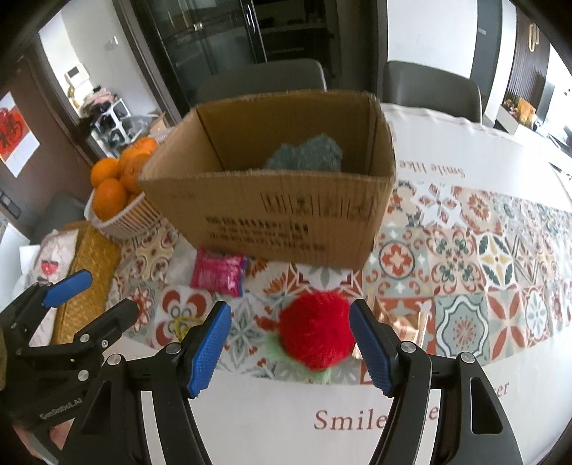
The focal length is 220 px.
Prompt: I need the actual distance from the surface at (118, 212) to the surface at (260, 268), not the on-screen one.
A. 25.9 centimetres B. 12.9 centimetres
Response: A. 25.9 centimetres

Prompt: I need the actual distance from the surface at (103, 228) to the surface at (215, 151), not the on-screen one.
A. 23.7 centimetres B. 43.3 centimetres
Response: A. 23.7 centimetres

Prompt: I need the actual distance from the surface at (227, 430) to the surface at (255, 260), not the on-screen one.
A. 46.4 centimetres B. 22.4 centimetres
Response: B. 22.4 centimetres

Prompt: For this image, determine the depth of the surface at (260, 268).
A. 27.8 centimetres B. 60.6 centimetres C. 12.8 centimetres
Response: A. 27.8 centimetres

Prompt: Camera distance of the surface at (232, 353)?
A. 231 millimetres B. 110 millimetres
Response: A. 231 millimetres

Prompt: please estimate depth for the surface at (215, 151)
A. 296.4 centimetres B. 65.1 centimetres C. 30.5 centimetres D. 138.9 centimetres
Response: C. 30.5 centimetres

